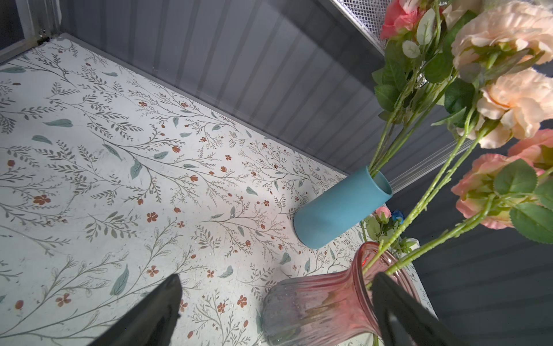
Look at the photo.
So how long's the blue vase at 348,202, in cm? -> I'd put the blue vase at 348,202 at 22.1 cm.
